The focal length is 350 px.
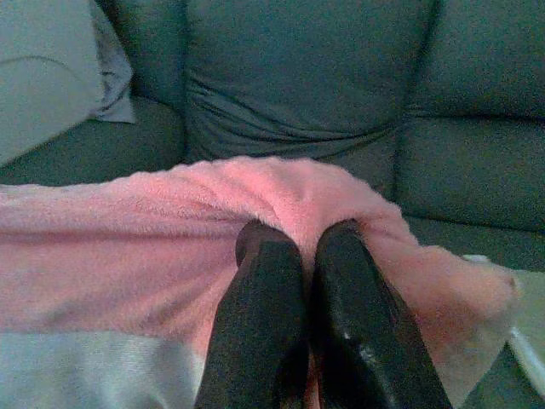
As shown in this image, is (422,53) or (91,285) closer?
(91,285)

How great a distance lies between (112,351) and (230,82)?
2.244ft

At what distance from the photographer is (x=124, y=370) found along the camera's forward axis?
97mm

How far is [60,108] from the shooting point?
0.57m

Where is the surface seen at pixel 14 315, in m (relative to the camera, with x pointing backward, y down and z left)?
(-0.101, 0.034, 0.077)

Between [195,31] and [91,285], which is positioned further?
[195,31]

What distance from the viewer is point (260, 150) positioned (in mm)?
733

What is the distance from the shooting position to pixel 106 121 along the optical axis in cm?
66.1

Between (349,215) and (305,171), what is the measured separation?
24mm

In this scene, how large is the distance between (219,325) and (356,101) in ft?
2.35

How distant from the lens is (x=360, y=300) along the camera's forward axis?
0.204ft

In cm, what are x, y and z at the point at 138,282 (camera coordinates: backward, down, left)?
(-10.4, 2.5, 4.1)

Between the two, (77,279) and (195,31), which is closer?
(77,279)

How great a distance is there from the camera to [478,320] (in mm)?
85

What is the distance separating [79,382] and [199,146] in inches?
27.69

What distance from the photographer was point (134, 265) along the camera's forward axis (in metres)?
0.11

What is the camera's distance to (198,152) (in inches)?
30.50

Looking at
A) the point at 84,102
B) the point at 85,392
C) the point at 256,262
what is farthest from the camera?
the point at 84,102

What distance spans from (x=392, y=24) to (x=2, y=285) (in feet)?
2.41

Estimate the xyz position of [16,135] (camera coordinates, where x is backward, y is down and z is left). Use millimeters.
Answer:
(-497, -95, 374)

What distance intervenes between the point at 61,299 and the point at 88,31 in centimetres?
66.3

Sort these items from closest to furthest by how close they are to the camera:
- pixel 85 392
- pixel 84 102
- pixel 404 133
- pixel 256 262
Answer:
pixel 256 262, pixel 85 392, pixel 84 102, pixel 404 133

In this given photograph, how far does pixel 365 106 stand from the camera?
2.374ft
